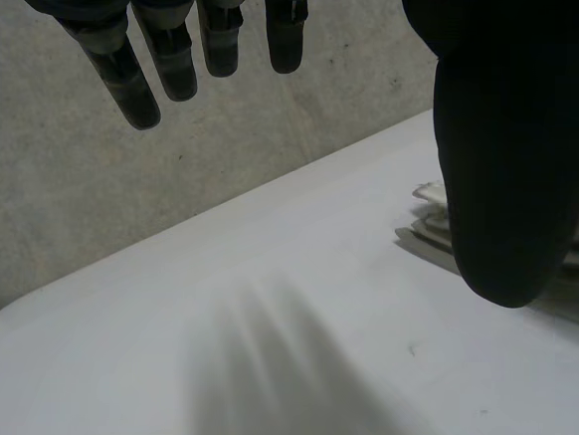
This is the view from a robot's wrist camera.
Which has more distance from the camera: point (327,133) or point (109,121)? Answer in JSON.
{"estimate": "point (327,133)"}
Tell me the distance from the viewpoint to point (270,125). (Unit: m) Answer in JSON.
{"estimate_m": 0.681}
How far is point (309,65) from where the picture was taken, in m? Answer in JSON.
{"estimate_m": 0.678}
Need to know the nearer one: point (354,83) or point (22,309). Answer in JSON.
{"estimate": "point (22,309)"}
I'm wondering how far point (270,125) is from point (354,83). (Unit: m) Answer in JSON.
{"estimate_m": 0.177}
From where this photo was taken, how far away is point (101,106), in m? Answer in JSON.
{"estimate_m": 0.597}
